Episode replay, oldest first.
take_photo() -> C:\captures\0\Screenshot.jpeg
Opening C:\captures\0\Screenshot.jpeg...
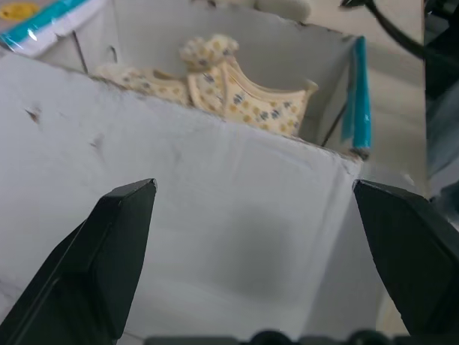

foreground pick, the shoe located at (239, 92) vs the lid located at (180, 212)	The lid.
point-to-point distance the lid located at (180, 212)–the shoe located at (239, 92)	10 cm.
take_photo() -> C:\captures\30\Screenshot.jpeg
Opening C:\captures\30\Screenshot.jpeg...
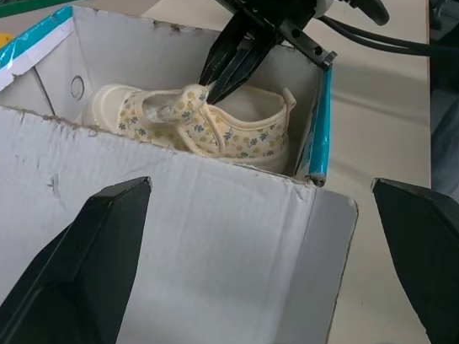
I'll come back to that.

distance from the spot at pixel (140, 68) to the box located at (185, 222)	16 cm.
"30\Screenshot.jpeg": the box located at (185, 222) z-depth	14 cm.
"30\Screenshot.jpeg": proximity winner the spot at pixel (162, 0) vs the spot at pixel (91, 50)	The spot at pixel (91, 50).
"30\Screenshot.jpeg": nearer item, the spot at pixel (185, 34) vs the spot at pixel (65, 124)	The spot at pixel (65, 124).
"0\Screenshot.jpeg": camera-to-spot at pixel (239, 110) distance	19 cm.
